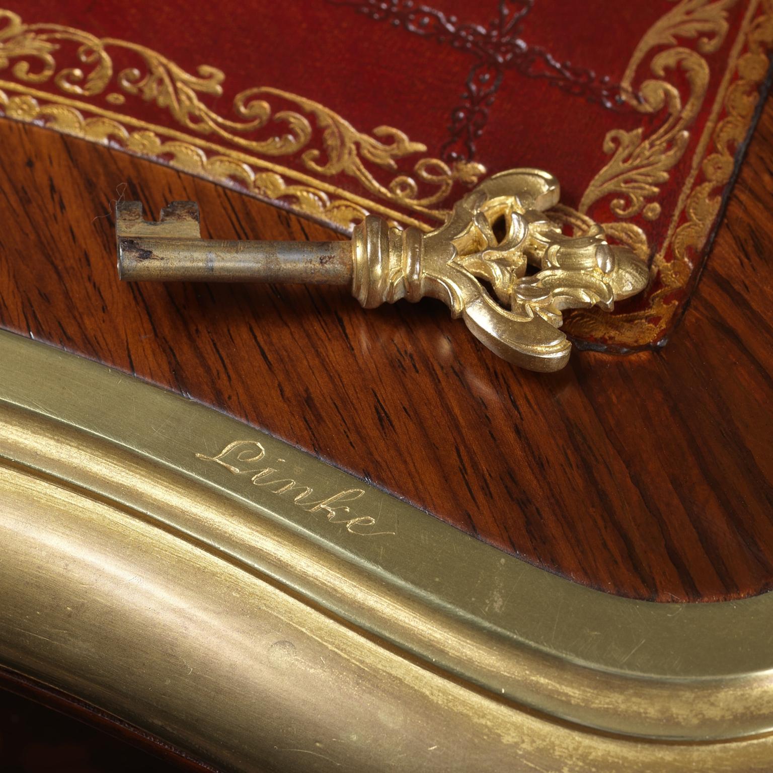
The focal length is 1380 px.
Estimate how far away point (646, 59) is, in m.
0.214
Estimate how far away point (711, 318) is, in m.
0.186
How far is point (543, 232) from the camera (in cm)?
18.6
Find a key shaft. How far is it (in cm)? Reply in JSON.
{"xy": [421, 262], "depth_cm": 17.8}
